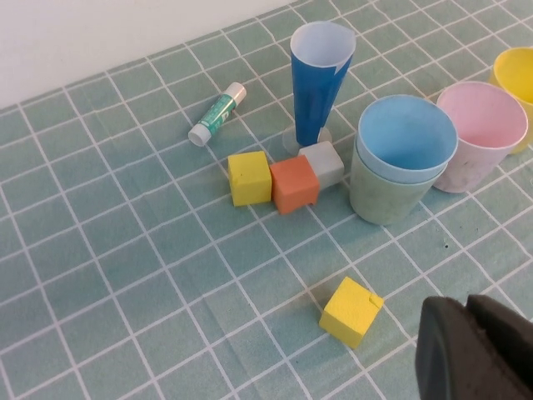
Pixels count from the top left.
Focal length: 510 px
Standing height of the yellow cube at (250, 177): 38 mm.
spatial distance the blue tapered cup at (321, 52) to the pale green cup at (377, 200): 138 mm.
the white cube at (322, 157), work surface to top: 31 mm.
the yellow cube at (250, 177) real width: 37 mm.
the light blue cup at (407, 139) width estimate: 76 mm.
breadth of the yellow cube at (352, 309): 35 mm.
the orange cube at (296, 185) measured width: 40 mm.
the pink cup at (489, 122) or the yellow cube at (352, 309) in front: The yellow cube.
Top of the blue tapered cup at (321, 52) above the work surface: 126 mm.
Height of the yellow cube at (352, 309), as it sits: 36 mm.
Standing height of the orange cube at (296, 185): 38 mm.
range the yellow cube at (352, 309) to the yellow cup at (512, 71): 314 mm.
